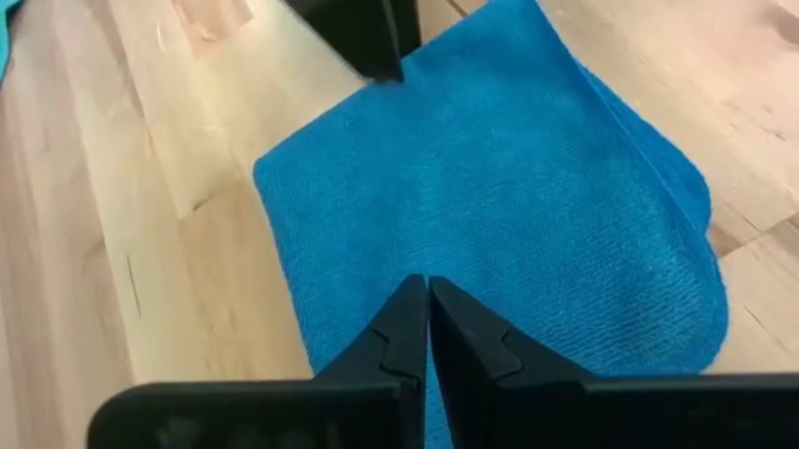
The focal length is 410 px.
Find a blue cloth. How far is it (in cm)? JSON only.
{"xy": [481, 175], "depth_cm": 16.1}
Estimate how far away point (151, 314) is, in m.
0.196
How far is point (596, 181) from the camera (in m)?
0.147
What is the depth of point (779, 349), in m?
0.121
